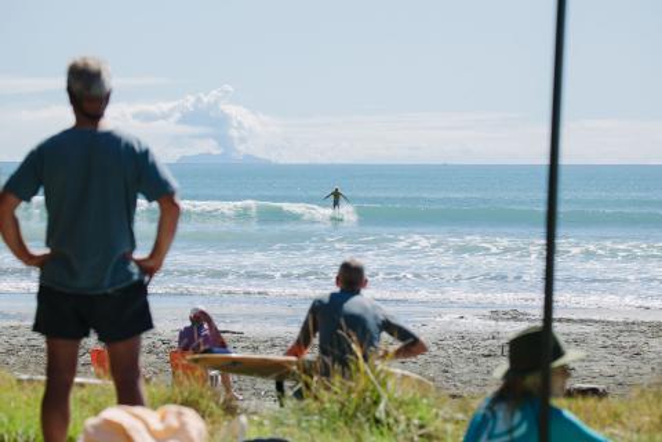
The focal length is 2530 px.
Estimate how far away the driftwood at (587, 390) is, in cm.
1929.7
